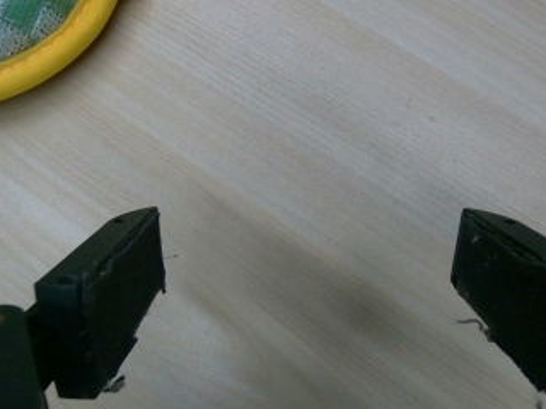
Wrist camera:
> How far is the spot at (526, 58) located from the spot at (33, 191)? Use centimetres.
around 19.4 centimetres
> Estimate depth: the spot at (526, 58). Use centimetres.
around 13.8 centimetres
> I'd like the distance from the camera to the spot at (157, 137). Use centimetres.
around 14.2 centimetres
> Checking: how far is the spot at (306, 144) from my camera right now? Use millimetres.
around 138 millimetres
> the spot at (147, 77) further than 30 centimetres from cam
no
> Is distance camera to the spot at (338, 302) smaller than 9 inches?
yes
